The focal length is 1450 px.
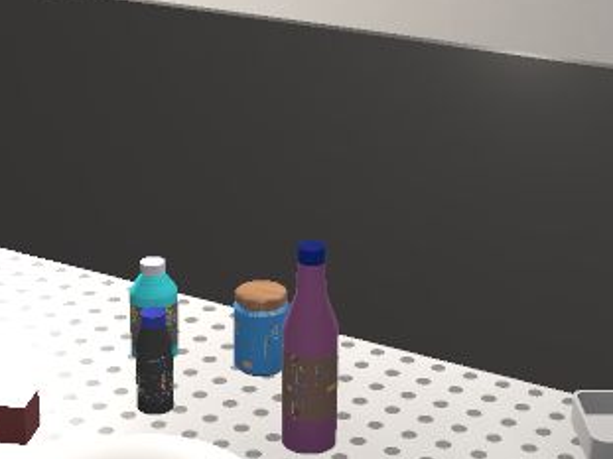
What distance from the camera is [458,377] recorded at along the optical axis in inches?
68.55

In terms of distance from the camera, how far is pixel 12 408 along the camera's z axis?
1562 mm

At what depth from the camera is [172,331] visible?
1765mm

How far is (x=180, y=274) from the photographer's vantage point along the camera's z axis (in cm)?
215.4

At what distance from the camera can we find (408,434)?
5.282 ft

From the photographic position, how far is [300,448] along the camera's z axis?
5.134 feet

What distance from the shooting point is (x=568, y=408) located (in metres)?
1.67

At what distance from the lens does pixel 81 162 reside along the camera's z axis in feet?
7.16

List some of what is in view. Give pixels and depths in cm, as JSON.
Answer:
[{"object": "cube", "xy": [12, 414], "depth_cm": 156.4}, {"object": "bottle", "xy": [154, 363], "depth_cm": 162.0}]
